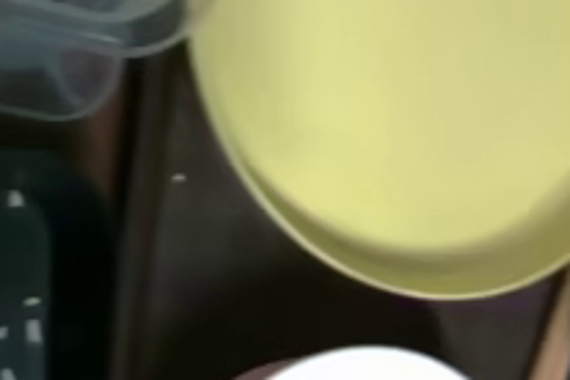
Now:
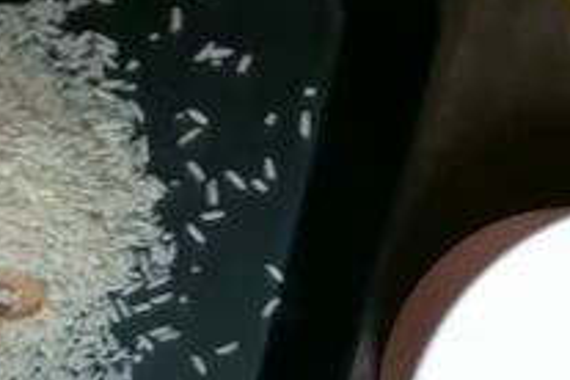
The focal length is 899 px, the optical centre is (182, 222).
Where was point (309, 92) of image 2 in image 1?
[31, 302]
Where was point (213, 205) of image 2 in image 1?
out of view
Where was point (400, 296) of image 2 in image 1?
out of view
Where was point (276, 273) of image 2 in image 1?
out of view
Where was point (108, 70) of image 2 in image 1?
out of view
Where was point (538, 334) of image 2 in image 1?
out of view
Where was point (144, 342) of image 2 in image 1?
out of view
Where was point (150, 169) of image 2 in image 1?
out of view
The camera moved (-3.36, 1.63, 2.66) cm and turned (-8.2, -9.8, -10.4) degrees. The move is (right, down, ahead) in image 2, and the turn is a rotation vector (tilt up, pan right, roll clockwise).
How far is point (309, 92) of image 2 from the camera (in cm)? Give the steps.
Same point in image 1: (31, 302)
Lens distortion: small
With the camera's turn undone = (31, 302) rotated by (8.2, 9.8, 10.4) degrees = (186, 159)
Shift in x = 186 - 309 = -123 px
Pixels from centre = 186 - 182 = 4 px
Depth = (focal length * move right - pixels from centre * move ahead) / shift = (899 * (-3.36) - 4 * 2.66) / (-123) = (-3020.64 - 10.64) / (-123) = -3031.28 / (-123) = 24.6 cm
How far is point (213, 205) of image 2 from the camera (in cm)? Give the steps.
Same point in image 1: out of view, so can't triangulate
Estimated depth ≈ 24.7 cm
